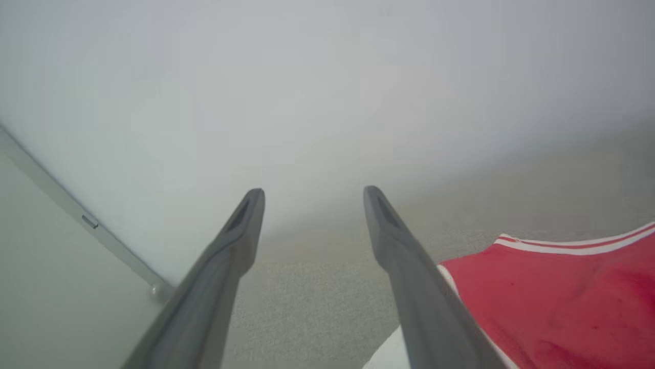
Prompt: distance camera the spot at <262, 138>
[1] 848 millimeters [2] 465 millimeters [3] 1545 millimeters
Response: [2]

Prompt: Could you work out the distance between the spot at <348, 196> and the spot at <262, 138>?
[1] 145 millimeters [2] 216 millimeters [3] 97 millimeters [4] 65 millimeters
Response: [2]

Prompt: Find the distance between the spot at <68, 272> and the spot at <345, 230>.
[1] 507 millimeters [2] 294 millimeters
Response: [1]

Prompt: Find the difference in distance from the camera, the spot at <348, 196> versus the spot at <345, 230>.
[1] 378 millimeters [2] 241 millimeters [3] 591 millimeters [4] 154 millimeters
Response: [4]

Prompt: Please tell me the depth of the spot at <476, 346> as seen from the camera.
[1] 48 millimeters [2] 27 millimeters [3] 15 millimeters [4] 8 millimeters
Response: [1]

